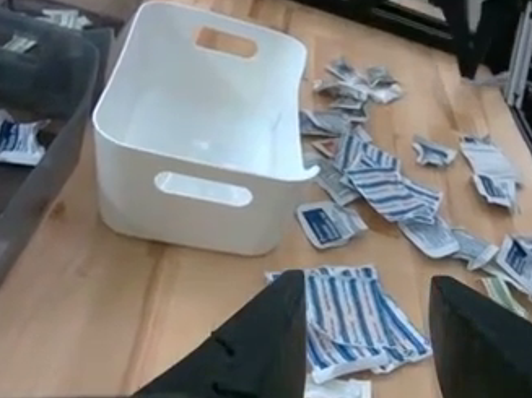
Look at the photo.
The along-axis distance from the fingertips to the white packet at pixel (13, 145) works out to 231 mm.
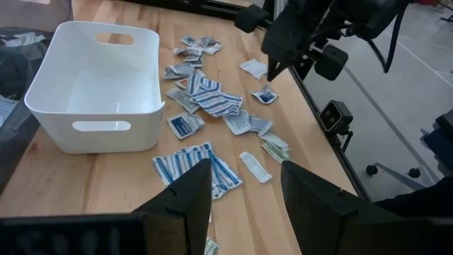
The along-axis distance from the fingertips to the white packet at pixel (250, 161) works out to 210 mm.
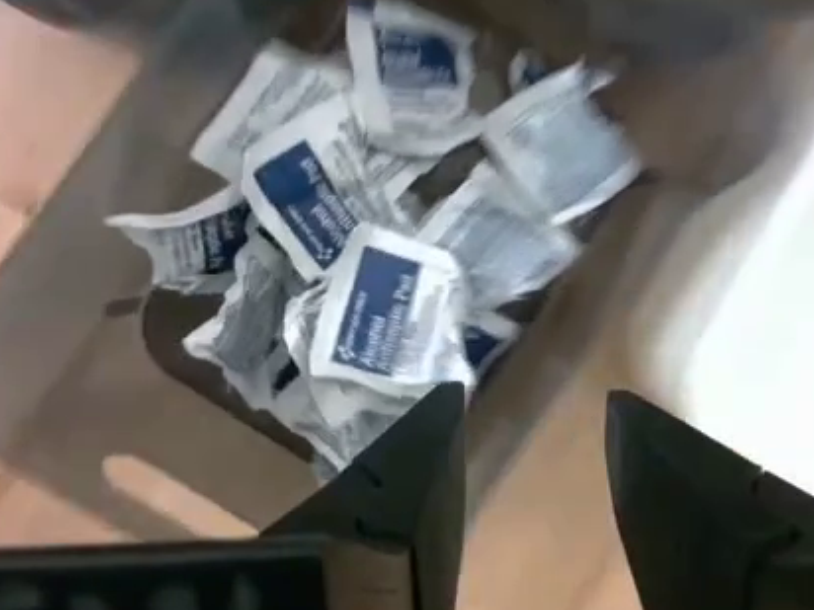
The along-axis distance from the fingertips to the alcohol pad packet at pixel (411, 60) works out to 130 mm.
